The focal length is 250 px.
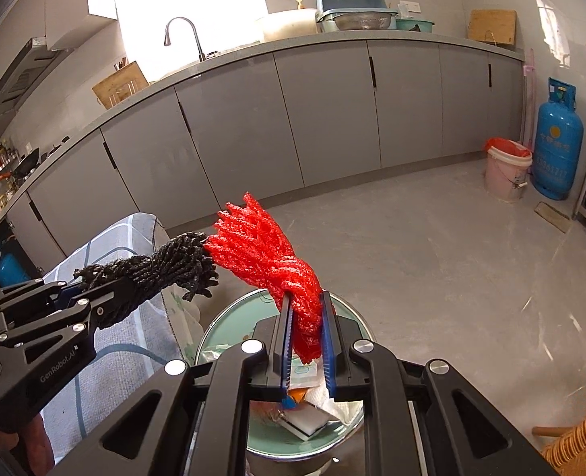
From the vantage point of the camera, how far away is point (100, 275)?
0.436ft

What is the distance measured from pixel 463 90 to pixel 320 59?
0.81 metres

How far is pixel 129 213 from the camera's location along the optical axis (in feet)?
3.62

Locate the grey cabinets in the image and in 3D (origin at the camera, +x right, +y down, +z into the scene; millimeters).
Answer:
(323, 114), at (127, -532, 976)

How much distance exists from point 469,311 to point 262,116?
1.05 metres

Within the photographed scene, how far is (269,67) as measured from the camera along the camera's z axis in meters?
0.82

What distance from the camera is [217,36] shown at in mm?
1069

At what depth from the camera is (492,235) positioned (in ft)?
2.54

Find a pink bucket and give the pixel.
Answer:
(506, 171)

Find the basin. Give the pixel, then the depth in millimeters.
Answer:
(221, 328), 310 millimeters

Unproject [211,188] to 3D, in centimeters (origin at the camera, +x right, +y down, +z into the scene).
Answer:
(-38.5, -23.4, 111.4)

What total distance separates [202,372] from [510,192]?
1.35 m

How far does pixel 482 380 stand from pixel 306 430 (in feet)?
1.71

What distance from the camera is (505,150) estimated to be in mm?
811

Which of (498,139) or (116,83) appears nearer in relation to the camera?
(498,139)

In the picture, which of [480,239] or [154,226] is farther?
[480,239]

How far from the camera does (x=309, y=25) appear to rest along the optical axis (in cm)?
74.6

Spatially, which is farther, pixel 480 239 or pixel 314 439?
pixel 480 239

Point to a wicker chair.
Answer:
(584,440)

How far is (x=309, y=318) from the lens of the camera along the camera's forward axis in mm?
105

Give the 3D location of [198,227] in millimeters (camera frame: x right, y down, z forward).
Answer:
(-495, -57, 1238)
